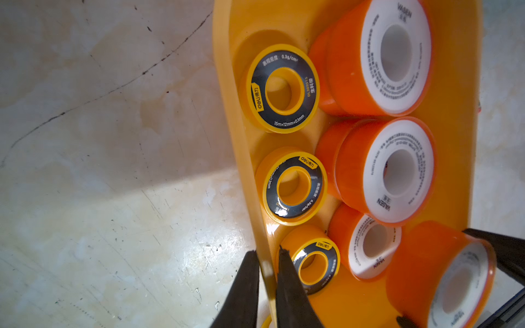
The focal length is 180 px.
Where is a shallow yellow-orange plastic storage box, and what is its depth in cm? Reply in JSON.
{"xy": [301, 21], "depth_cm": 13.0}
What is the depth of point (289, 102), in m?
0.133
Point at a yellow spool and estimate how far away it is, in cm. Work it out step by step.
Position in the image: (290, 175)
Edges: (264, 158), (317, 211)
Size in the image = √((317 - 264)² + (211 - 158)²) = 75 px
True size ≈ 5.7 cm
Depth = focal length × true size / size in the image = 180 × 5.7 / 75 = 13.7 cm
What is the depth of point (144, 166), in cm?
11.8
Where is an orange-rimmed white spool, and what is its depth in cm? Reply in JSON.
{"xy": [442, 270], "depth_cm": 11.4}
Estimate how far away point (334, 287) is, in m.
0.171
